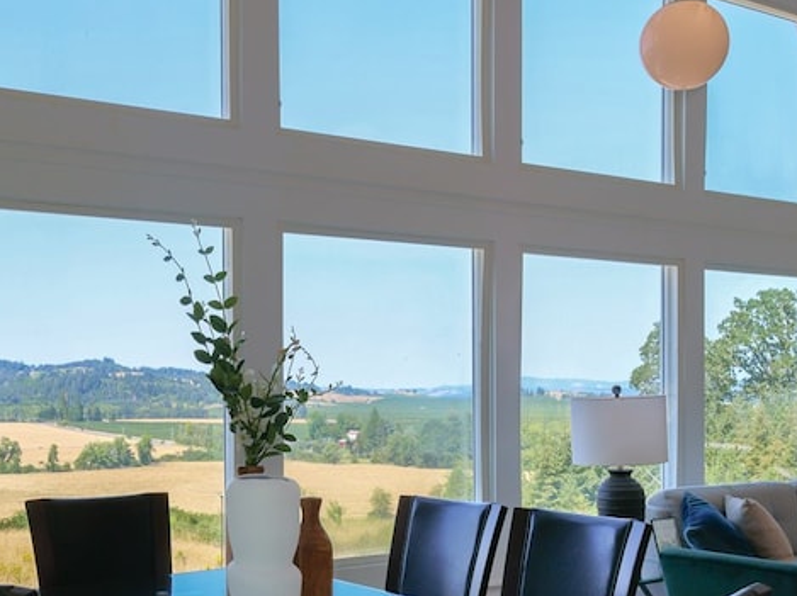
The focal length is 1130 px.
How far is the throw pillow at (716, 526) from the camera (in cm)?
476.6
